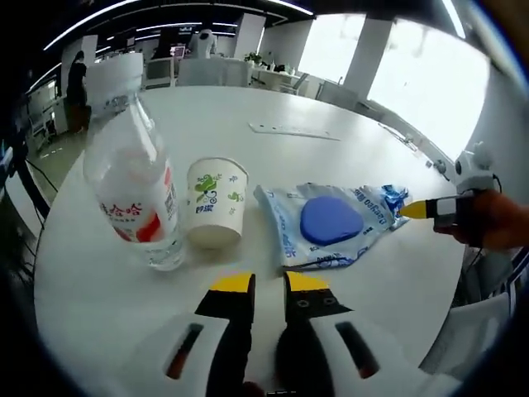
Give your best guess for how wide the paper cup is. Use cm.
5.7

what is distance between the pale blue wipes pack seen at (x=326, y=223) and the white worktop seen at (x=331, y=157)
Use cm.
23.0

